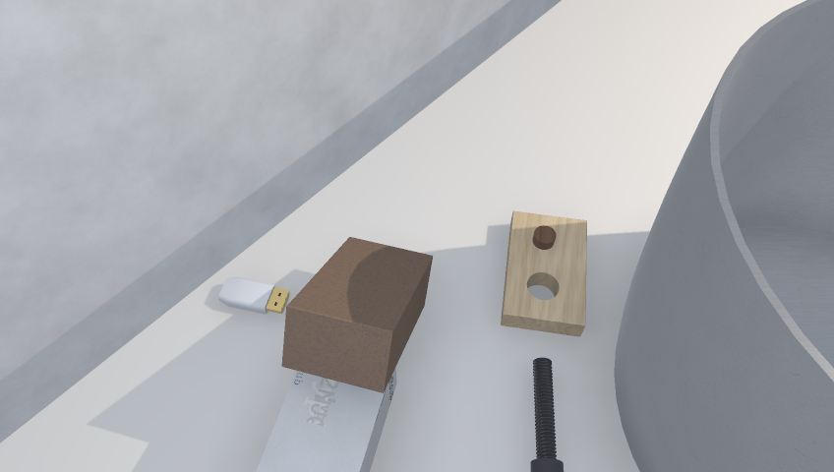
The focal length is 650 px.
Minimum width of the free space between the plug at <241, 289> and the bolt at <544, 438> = 14.0 cm
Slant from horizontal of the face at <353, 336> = 57 deg
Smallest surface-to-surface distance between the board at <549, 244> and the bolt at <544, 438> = 2.1 cm
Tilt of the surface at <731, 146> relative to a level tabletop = 87 deg
